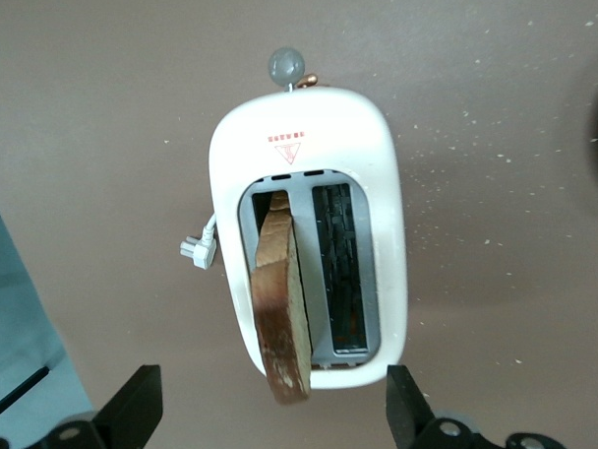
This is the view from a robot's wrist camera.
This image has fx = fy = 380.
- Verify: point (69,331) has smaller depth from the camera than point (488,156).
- No.
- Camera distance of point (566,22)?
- The depth is 13.3 in.
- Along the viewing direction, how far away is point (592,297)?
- I'd say 15.9 in.
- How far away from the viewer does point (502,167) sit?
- I'd say 15.0 in.
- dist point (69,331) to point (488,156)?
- I get 22.3 in.
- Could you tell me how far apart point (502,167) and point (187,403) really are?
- About 19.5 in, straight-line.
